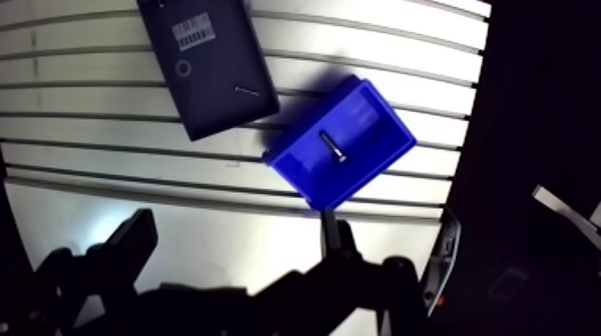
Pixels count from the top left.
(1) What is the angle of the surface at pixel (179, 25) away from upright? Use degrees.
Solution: roughly 88°
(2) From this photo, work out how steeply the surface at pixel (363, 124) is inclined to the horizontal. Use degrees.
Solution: roughly 1°
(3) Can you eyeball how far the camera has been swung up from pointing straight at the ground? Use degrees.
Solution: roughly 23°
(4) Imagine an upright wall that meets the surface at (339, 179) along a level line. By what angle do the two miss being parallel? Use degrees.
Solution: roughly 7°
